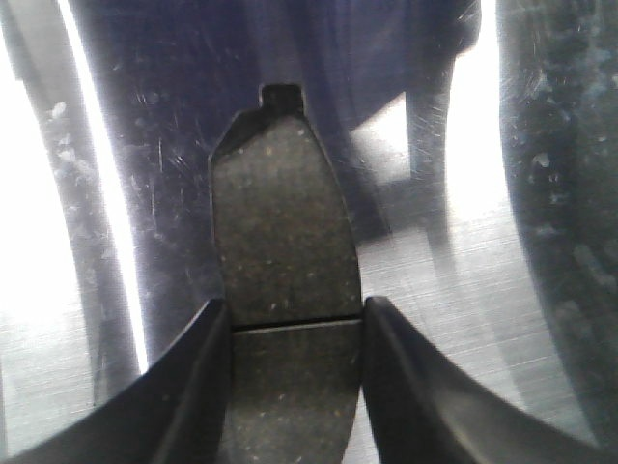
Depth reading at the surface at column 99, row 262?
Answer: 271 millimeters.
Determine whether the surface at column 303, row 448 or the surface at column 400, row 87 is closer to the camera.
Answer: The surface at column 303, row 448.
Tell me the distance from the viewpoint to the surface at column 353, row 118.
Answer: 301 millimeters.
